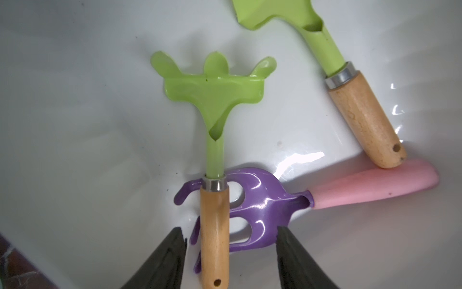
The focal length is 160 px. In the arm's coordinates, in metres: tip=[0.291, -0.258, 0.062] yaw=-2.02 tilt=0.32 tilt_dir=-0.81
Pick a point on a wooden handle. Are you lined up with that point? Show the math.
Wooden handle: at (215, 225)
Where the gripper would land: (226, 212)
Offset right in the image ≈ -0.009 m
Offset up in the image ≈ -0.007 m
Image right, in the arm's axes = (cos(yaw), sin(yaw)) = (cos(-2.02), sin(-2.02)) = (-0.434, -0.901)
Image up, in the arm's axes = (-sin(yaw), cos(yaw)) = (0.901, -0.434)
Move = offset right · image right + offset up · image up = -0.009 · (-0.434, -0.901) + (-0.007) · (0.901, -0.434) = (-0.002, 0.011) m
Target = tip + move = (0.291, -0.258) + (-0.002, 0.011) = (0.289, -0.247) m
Distance to move = √((-0.002)² + 0.011²) = 0.011 m
Lined up (within 0.02 m)? 0.011 < 0.02, so yes
